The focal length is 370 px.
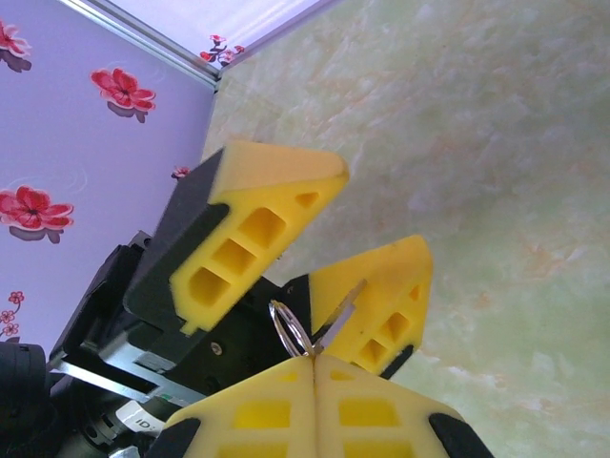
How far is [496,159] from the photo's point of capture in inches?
12.00

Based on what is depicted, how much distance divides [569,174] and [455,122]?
0.11 meters

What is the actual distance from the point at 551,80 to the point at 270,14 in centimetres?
48.6

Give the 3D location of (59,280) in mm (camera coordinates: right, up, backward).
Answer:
(-430, -87, -637)

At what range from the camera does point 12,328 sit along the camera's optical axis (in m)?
0.59

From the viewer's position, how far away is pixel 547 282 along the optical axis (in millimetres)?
256

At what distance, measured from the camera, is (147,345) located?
104 mm

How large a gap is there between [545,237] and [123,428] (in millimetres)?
282

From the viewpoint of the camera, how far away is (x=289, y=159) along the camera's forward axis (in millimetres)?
106

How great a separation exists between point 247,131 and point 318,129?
0.18m

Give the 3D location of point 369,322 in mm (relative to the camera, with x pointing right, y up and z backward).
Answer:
(21, -32, -127)

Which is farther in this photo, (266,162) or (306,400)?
(266,162)

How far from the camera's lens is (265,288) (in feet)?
0.57

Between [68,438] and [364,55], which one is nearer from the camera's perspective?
[68,438]

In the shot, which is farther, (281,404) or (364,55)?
(364,55)

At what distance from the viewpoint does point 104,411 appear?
0.496ft

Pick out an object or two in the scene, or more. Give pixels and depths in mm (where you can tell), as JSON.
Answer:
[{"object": "wire ring", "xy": [286, 329]}, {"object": "small silver key", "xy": [339, 313], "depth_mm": 137}]

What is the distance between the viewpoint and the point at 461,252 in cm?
30.5
